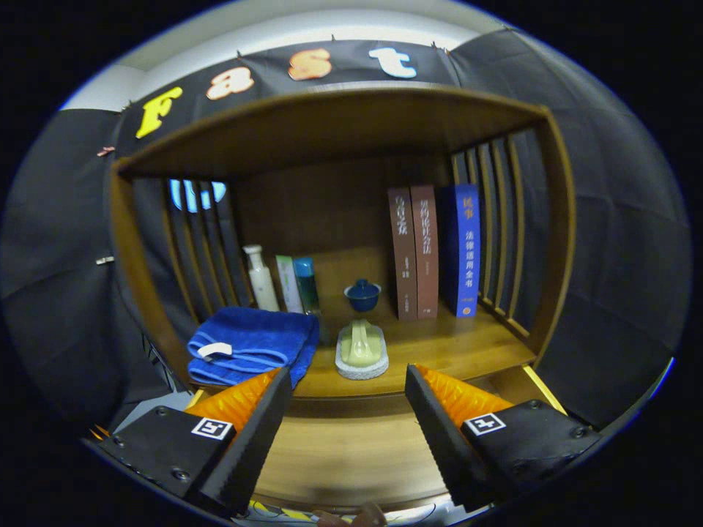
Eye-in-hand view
Input: depth of the white bottle at (261, 279) relative to the folded blue towel at (255, 344), how much more
Output: 16.7 centimetres
Input: depth of the small blue lidded cup at (363, 294) relative to the surface at (447, 215), how much more
Output: 7.1 centimetres
Input: depth of the surface at (420, 300) relative to the surface at (145, 301), how much more
Output: 19.6 centimetres
Input: depth of the surface at (340, 195) relative to the surface at (368, 432), how much more
Output: 24.3 centimetres
